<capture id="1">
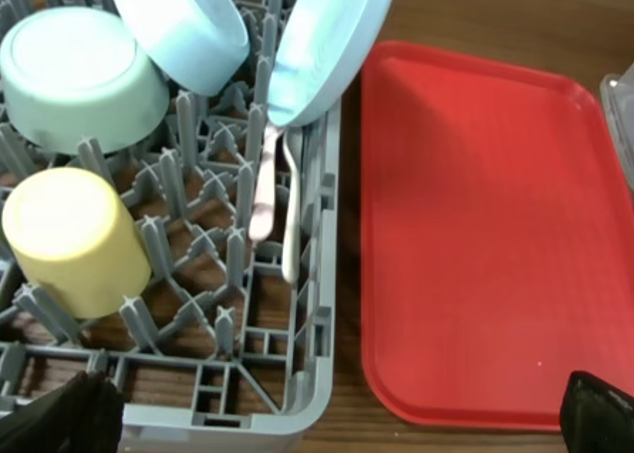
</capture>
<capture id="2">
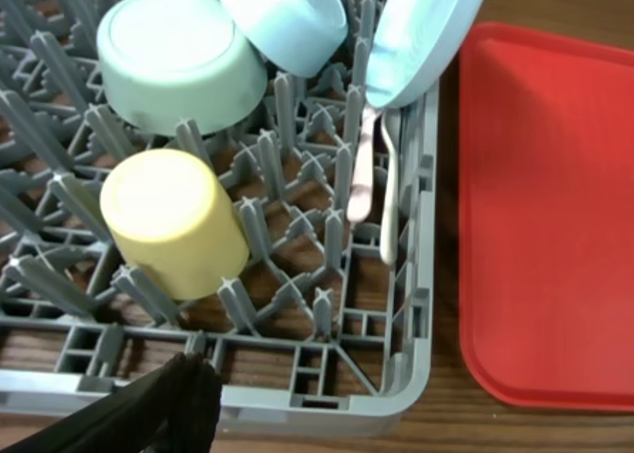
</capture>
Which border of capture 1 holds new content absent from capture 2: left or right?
Right.
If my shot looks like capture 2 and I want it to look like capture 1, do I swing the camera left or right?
Right.
